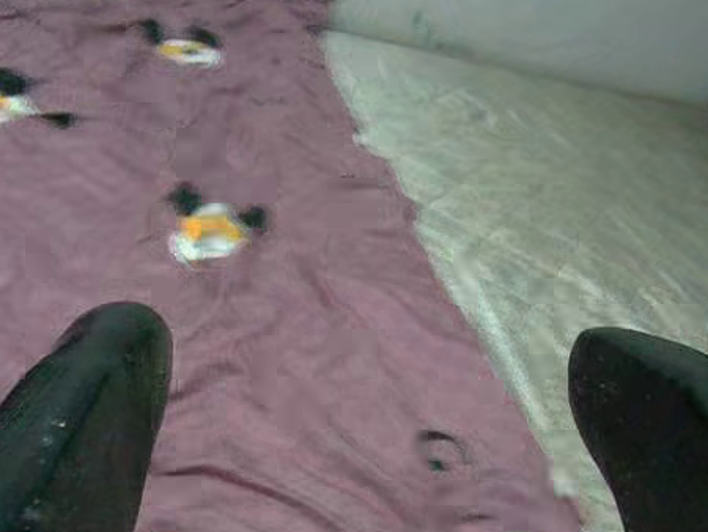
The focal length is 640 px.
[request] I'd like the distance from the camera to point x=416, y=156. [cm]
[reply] Point x=416, y=156 sits about 100.0 centimeters away.
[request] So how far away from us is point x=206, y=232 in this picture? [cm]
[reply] About 66.5 centimeters.
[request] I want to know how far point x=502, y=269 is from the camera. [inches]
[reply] Close to 31.7 inches.
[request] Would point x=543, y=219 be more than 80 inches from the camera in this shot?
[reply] no
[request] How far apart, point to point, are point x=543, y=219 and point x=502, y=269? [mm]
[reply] 186 millimeters
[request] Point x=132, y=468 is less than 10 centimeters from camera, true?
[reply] yes
